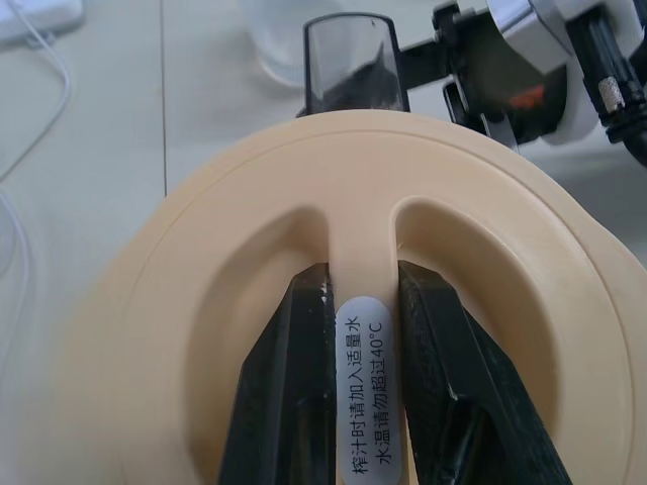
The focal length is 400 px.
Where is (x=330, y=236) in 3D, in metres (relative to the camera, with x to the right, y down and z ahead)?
(0.002, -0.002, 0.096)

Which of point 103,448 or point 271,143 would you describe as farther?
point 271,143

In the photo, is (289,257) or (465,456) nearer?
(465,456)

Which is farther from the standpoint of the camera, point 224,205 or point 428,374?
point 224,205

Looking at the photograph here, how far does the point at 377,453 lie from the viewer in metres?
0.077

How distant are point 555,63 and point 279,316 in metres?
0.127

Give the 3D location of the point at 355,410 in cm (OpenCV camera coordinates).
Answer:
(0.6, 3.3, 7.9)

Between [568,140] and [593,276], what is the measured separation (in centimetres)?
9.4

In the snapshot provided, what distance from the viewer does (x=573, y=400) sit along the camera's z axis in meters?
0.082

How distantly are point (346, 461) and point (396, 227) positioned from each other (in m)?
0.054

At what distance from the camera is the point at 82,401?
0.086m

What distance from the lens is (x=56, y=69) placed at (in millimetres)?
334

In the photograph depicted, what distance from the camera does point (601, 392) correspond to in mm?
81

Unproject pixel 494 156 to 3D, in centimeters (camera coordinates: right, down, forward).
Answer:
(4.5, -2.4, 10.4)

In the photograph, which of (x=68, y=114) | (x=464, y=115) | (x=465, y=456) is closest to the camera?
(x=465, y=456)

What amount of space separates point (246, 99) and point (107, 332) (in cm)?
26.4

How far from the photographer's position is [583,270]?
3.59 inches

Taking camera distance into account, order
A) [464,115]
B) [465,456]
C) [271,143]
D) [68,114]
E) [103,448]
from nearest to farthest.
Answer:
[465,456] → [103,448] → [271,143] → [464,115] → [68,114]

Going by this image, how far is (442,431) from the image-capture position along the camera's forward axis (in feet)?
0.199

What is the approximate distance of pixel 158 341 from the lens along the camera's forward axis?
88 millimetres

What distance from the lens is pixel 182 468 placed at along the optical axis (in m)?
0.081

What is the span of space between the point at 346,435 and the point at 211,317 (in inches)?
1.66
